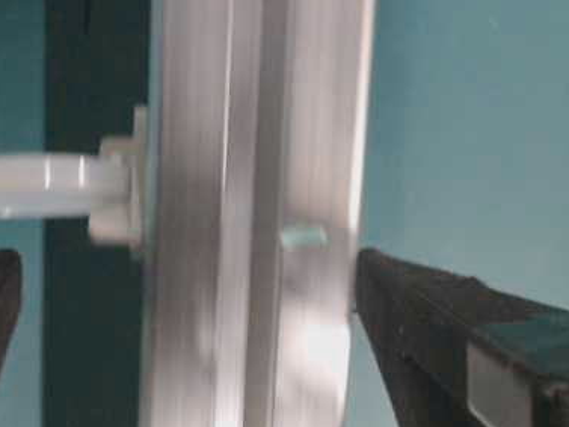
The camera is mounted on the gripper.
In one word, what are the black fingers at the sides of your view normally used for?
Gripping
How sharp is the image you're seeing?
Quite blurry
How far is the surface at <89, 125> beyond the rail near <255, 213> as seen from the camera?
approx. 0.050 metres
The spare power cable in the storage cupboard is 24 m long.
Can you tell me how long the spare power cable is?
24 m
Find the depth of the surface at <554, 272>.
approx. 0.200 metres
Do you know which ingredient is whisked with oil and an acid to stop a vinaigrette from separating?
Mustard
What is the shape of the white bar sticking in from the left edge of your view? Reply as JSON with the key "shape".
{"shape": "cylinder"}
